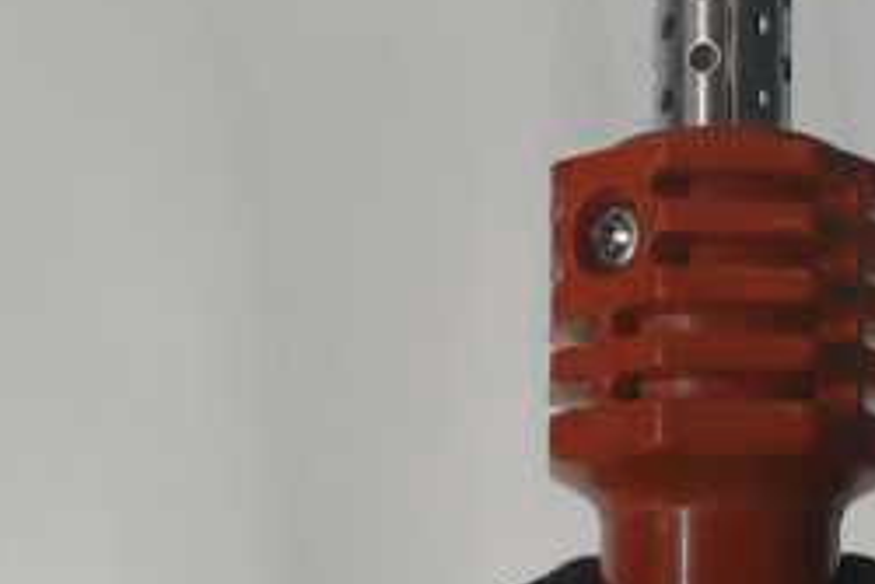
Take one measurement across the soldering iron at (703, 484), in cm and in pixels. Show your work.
Real size ≈ 2.0 cm
Edge pixels: (568, 484), (873, 484)
Size in the image = 873 − 568 = 305 px
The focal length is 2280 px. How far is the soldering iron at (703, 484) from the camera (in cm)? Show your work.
Distance from the camera = focal length × real size / size in the image = 2280 × 2.0 / 305 = 15.0 cm
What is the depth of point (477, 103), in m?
0.204
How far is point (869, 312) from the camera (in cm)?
15.3
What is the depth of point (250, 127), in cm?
20.3
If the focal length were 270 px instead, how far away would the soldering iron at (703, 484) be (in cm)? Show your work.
Distance from the camera = focal length × real size / size in the image = 270 × 2.0 / 305 = 1.8 cm
